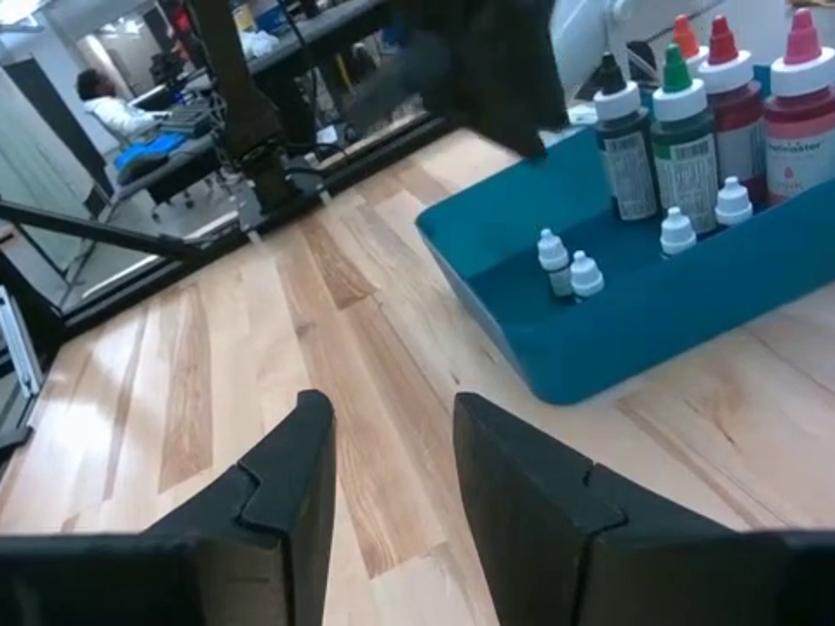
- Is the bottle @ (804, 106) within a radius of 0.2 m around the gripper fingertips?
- No
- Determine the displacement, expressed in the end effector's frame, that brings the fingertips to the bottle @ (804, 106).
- Right 0.237 m; up 0.056 m; forward 0.222 m
